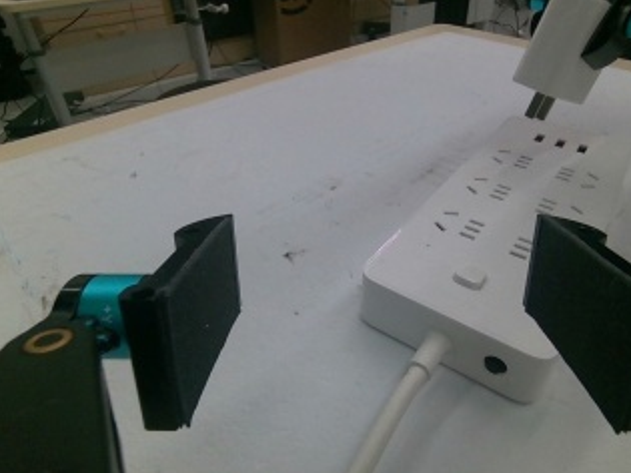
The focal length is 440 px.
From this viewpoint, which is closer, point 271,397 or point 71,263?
point 271,397

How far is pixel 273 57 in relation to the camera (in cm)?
260.0

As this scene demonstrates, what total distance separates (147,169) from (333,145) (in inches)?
5.76

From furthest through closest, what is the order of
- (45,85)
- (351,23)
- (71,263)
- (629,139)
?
(351,23) > (45,85) > (629,139) > (71,263)

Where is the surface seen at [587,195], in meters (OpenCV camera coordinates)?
(0.154, -0.023, 0.235)

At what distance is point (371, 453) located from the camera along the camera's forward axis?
149 millimetres

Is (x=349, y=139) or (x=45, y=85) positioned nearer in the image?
(x=349, y=139)

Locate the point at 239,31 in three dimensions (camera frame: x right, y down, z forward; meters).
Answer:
(-0.445, -1.211, 2.596)

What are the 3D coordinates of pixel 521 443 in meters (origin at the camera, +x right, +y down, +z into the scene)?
(0.078, 0.079, 0.159)

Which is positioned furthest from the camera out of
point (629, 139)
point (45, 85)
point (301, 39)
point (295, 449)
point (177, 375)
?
point (301, 39)

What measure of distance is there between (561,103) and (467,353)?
1.152 ft

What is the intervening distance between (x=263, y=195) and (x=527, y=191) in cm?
16.9

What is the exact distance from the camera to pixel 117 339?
0.256 feet

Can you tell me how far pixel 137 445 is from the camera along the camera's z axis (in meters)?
0.169

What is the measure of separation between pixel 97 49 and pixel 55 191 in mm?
1581

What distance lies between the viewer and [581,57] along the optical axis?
0.215 m

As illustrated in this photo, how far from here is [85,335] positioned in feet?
0.217

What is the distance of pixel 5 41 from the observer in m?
2.229

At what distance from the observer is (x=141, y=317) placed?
0.071 metres

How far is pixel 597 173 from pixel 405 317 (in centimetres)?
16.6

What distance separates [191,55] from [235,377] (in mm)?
1913

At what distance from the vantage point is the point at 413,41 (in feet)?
1.988
